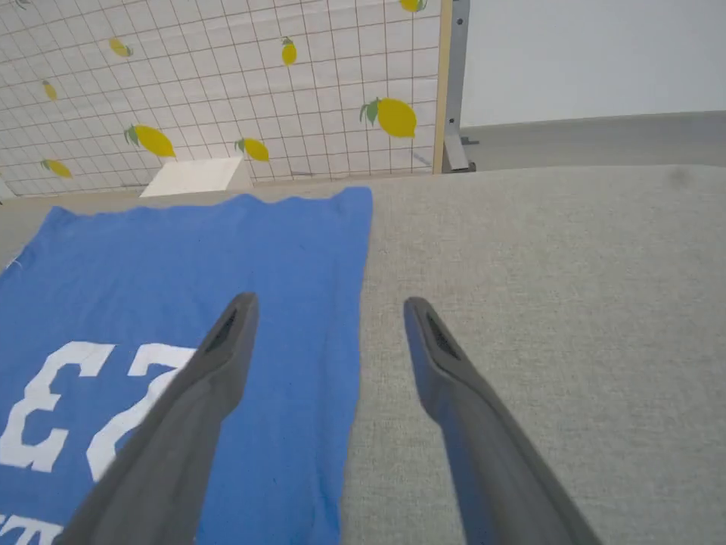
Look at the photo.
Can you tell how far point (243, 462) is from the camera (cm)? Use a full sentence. The distance from the camera to point (243, 462) is 19 centimeters.
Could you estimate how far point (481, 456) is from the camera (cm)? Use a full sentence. Looking through the camera, point (481, 456) is about 7 centimeters away.
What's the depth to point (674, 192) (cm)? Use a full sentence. The camera depth at point (674, 192) is 33 centimeters.
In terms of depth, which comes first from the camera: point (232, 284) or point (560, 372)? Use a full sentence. Of the two, point (232, 284) and point (560, 372), the one nearest the camera is point (560, 372).
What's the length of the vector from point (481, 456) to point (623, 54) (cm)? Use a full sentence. distance from point (481, 456) to point (623, 54) is roughly 109 centimeters
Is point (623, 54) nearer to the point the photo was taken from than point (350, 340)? nope
